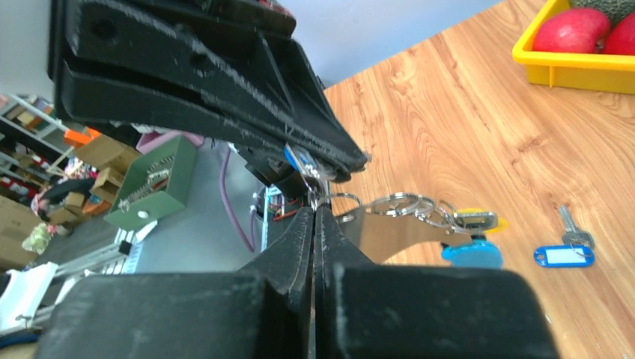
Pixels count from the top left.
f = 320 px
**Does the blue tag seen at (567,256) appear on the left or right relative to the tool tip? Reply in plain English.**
The lateral correction needed for the blue tag seen at (567,256) is to the right.

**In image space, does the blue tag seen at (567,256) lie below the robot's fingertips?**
Yes.

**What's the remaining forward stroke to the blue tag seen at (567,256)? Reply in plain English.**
Projected onto the approach axis, the distance from the fingertips to the blue tag seen at (567,256) comes to 0.06 m.

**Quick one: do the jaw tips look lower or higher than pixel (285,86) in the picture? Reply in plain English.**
The jaw tips are lower in the picture.

